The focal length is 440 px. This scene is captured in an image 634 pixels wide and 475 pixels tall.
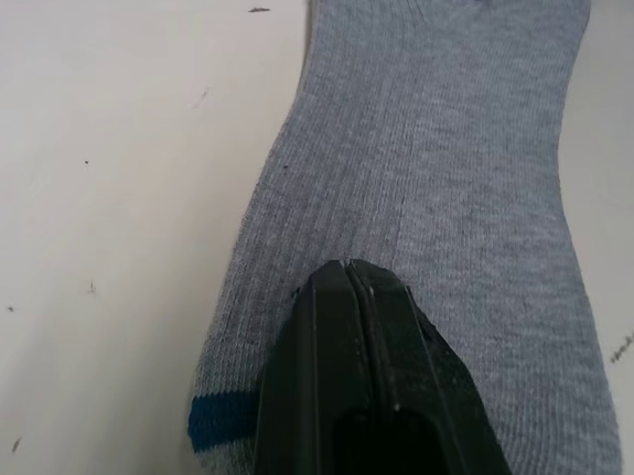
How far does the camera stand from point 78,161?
0.117m

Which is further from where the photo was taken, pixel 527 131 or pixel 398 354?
pixel 527 131

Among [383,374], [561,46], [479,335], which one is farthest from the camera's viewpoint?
[561,46]

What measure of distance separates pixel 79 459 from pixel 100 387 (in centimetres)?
1.3

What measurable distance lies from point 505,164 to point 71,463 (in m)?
0.118

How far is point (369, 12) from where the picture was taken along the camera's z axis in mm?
136

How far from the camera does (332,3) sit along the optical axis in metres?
0.136

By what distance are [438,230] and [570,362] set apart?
38 millimetres

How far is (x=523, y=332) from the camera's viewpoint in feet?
0.293

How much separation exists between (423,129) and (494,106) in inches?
0.93

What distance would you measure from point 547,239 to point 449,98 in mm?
48

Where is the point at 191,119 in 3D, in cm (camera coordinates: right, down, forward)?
(-3.7, -3.4, 12.5)

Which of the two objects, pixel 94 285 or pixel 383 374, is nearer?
pixel 383 374

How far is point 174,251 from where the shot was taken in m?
0.103

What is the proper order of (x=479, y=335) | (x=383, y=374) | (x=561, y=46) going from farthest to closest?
(x=561, y=46) > (x=479, y=335) > (x=383, y=374)

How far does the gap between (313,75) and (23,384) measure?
0.339 feet

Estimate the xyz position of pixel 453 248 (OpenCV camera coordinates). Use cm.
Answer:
(3.1, 0.2, 10.0)

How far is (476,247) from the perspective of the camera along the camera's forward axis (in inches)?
3.92

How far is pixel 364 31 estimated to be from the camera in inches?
5.25

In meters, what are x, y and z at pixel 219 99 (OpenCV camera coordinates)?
(-0.029, -0.041, 0.129)

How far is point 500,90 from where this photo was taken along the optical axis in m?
0.126

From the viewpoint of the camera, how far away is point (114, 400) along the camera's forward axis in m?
0.087

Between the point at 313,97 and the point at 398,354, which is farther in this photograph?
the point at 313,97
